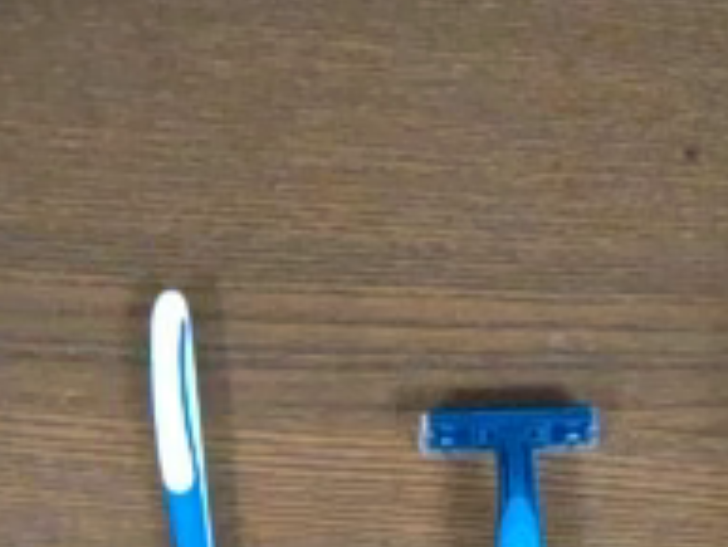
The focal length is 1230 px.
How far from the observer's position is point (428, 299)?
12.29 inches

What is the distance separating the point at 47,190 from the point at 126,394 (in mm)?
56

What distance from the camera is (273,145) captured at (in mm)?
325

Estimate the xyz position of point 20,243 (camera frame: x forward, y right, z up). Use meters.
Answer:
(0.319, -0.084, 0.006)

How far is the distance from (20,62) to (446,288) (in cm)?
12.3

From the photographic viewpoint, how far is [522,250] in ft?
1.033

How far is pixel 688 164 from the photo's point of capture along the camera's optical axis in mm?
320

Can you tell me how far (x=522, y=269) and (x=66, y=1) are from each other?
0.136 metres

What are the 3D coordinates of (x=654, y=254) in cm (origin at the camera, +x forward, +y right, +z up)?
(31.4, 7.5, 0.5)

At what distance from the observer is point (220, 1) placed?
33.7 cm

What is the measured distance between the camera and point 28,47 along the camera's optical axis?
33.4 cm

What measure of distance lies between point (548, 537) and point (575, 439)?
25mm

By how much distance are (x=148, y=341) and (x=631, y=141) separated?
134 millimetres

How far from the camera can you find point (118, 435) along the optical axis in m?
0.305

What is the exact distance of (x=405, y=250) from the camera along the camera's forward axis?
0.316 meters

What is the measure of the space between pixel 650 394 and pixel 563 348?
0.025 m

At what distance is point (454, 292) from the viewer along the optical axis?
1.025 ft

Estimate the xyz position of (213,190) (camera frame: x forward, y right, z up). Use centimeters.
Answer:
(32.2, -3.7, 2.0)
